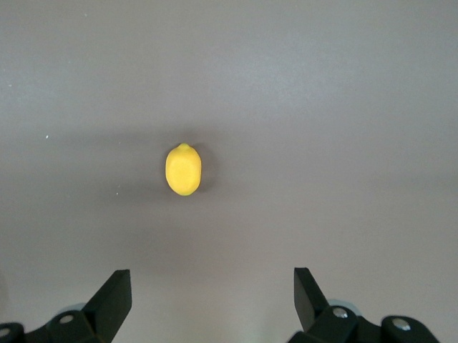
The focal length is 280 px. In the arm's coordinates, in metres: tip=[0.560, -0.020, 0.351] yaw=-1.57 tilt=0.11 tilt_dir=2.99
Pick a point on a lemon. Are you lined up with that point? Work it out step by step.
Lemon: pixel (183, 163)
Going straight down, the gripper lands at: (226, 161)
Gap right in the picture ≈ -0.070 m
Gap up in the picture ≈ 0.005 m
Picture right, in the arm's axes = (cos(yaw), sin(yaw)) = (cos(-1.57), sin(-1.57)) = (0.001, -1.000)
Picture up, in the arm's axes = (-sin(yaw), cos(yaw)) = (1.000, 0.001)
Move = gap right × picture right + gap up × picture up = -0.070 × (0.001, -1.000) + 0.005 × (1.000, 0.001) = (0.005, 0.070) m
New position = tip + move = (0.560, -0.020) + (0.005, 0.070) = (0.565, 0.050) m
Distance to move = √(0.005² + 0.070²) = 0.070 m
Lined up (within 0.02 m)? 0.070 ≥ 0.02, so no
